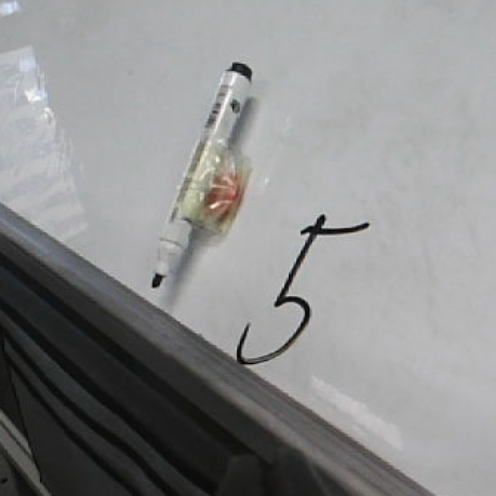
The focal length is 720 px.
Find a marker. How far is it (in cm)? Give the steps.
Pixel: (213, 179)
Endpoints: (187, 171), (242, 192)
Apparent span = √((242 − 187)² + (192 − 171)²) = 59 px
Physical span ≈ 3.1 cm
Distance from the camera = focal length × physical span ÷ apparent span = 720 × 3.1 ÷ 59 = 37.8 cm
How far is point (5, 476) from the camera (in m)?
1.140
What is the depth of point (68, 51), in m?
0.561
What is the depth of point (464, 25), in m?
0.340
